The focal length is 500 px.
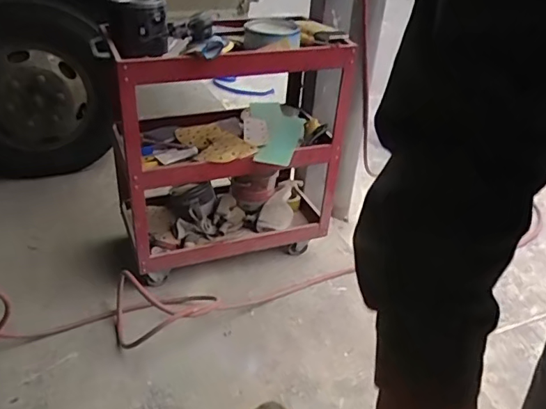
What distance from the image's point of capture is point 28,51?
163.3 centimetres

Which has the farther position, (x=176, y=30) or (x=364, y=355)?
(x=364, y=355)

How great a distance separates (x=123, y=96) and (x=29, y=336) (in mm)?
683

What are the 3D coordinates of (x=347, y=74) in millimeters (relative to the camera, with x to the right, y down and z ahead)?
(209, -363, 1416)

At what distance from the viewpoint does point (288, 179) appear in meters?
1.790

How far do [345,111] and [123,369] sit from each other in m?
0.954

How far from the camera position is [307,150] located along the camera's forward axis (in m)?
1.451

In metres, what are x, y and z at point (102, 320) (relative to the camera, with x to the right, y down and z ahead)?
(-0.474, 0.323, 1.373)

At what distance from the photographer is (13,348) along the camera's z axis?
49.35 inches

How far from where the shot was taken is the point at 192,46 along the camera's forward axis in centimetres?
120.2

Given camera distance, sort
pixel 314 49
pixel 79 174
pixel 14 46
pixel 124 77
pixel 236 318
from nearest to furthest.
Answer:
pixel 124 77
pixel 314 49
pixel 236 318
pixel 14 46
pixel 79 174

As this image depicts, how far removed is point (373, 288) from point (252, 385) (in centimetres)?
99.8

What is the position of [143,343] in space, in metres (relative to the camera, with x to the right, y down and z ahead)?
(-0.337, 0.363, 1.285)

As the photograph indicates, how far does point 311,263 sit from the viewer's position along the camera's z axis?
5.708ft

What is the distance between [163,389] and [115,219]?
0.706 meters

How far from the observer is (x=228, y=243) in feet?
5.003

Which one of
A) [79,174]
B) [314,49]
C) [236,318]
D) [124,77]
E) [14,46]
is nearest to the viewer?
[124,77]

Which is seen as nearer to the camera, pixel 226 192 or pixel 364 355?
pixel 364 355

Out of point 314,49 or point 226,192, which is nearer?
point 314,49

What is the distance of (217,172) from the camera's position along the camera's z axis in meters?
1.393

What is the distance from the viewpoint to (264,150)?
1.437 meters

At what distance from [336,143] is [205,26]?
511 mm

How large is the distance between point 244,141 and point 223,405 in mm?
715
